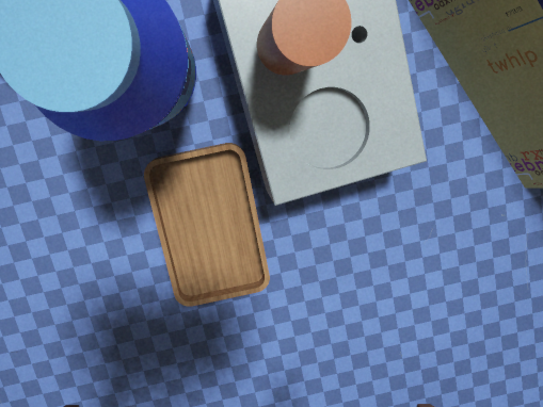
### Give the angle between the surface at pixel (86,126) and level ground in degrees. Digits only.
66

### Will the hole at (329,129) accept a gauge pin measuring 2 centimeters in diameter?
Yes

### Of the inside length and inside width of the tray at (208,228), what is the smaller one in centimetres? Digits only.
4

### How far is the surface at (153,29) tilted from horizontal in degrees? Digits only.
66

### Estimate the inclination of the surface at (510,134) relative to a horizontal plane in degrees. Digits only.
74

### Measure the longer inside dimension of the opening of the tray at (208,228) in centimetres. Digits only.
7

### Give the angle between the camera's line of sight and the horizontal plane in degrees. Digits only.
77

